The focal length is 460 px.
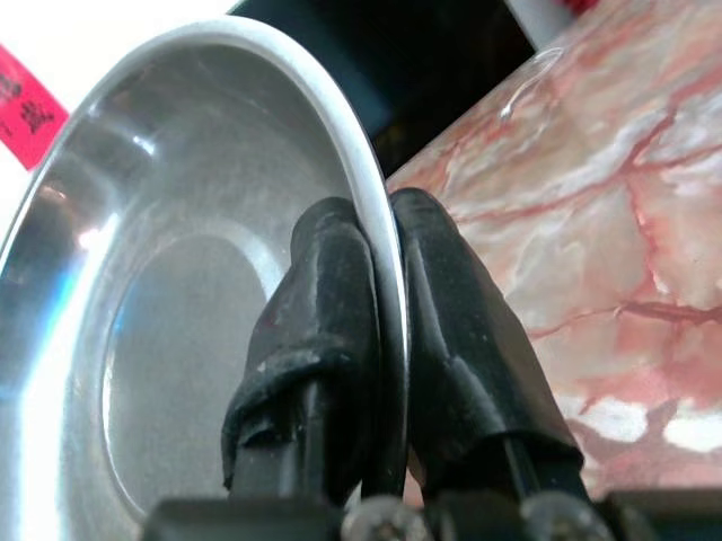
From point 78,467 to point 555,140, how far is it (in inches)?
18.43

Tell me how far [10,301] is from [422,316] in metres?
0.187

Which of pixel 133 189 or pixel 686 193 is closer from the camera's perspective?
pixel 133 189

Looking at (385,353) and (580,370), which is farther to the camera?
(580,370)

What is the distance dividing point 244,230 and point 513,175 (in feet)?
1.274

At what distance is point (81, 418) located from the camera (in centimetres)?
16.9

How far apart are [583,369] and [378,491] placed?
191 mm

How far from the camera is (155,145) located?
0.164 meters

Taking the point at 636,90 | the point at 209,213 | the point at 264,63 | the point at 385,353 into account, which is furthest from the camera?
the point at 636,90

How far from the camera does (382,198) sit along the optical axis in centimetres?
7.6

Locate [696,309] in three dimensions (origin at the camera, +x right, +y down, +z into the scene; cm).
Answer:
(15.4, 2.1, 20.6)

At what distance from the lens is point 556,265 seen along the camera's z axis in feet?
0.992

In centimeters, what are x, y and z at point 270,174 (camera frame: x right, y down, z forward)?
(-2.6, -2.6, 13.2)

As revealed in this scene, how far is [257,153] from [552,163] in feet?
1.204

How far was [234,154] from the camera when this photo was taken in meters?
0.143

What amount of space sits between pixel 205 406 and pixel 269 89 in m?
0.089

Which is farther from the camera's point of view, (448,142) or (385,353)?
(448,142)

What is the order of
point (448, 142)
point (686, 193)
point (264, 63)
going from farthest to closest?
point (448, 142) > point (686, 193) > point (264, 63)

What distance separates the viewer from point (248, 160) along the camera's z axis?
0.138 m

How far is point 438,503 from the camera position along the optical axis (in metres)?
0.055

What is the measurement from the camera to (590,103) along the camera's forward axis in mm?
464

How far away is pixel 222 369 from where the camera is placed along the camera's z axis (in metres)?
0.128

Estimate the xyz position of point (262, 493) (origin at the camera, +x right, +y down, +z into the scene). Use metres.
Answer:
(-0.013, 0.031, 0.060)
